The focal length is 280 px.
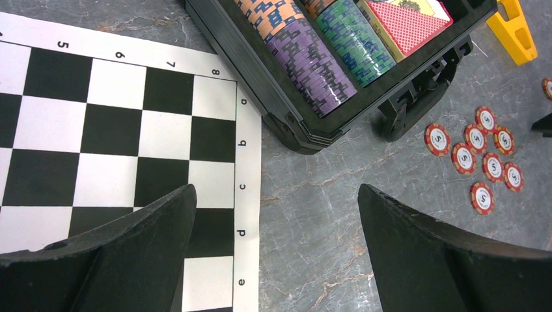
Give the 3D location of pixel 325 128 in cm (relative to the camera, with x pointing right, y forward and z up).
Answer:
(3.3, 20.8, 2.1)

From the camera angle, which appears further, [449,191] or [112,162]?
[449,191]

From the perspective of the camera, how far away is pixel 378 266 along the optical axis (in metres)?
0.120

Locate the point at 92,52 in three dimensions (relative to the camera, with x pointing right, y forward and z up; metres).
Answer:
(-0.143, 0.211, 0.079)

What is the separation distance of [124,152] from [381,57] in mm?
210

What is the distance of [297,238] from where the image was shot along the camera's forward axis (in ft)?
0.800

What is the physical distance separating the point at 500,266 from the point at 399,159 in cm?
26.7

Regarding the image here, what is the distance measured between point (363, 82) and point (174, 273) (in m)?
0.192

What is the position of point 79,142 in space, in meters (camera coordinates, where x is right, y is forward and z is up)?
(-0.141, 0.196, 0.010)

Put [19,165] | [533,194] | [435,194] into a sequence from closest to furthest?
1. [19,165]
2. [435,194]
3. [533,194]

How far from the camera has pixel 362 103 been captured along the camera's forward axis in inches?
8.90

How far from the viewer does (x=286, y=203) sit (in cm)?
24.7

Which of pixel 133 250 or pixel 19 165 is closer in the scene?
pixel 133 250

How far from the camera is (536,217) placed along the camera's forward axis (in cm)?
37.7

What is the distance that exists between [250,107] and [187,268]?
140 mm

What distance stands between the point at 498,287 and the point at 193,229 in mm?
193

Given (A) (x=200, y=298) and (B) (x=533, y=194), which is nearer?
(A) (x=200, y=298)

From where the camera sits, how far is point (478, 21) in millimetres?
314

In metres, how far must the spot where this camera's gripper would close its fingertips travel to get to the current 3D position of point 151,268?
0.070

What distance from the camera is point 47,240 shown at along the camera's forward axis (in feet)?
0.585

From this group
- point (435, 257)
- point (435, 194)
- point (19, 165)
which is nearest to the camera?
point (435, 257)

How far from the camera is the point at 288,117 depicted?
0.211 metres

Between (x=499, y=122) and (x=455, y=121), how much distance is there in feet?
0.304

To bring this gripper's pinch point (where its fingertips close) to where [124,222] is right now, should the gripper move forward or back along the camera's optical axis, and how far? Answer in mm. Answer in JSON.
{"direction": "back", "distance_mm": 55}

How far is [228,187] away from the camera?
0.751 feet

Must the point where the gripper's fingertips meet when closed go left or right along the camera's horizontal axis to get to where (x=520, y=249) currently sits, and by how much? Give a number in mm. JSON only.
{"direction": "right", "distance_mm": 62}

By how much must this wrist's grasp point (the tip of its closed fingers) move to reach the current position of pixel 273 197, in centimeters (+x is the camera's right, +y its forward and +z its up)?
(-0.4, 9.4, -1.6)
